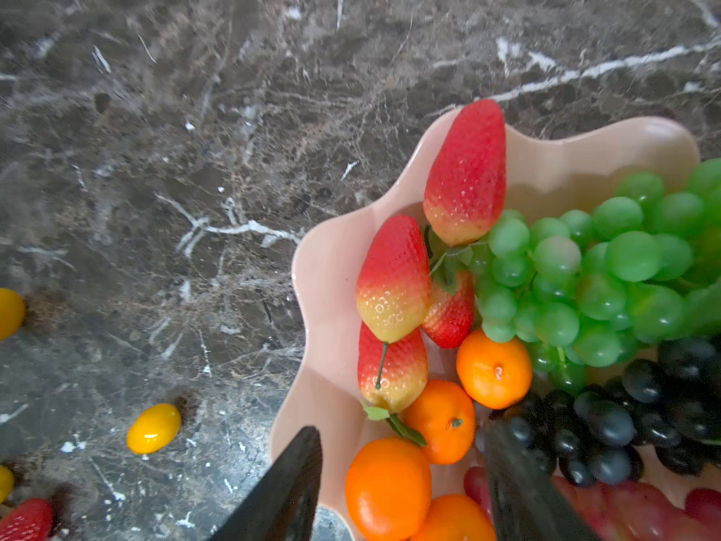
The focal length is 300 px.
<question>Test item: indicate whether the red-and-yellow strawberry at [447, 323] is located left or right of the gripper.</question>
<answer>right</answer>
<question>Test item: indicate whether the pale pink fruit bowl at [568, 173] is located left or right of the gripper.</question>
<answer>right</answer>
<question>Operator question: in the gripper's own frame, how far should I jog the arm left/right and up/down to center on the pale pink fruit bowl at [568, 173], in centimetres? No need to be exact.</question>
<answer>9cm to the right, then 6cm up</answer>
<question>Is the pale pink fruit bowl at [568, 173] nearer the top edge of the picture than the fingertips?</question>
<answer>yes</answer>
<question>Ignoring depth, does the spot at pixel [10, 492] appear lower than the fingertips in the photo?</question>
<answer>yes</answer>
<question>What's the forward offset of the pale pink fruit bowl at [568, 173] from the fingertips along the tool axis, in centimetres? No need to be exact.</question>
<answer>10cm</answer>
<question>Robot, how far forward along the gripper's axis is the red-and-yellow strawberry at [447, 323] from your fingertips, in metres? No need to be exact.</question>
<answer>0.08m</answer>
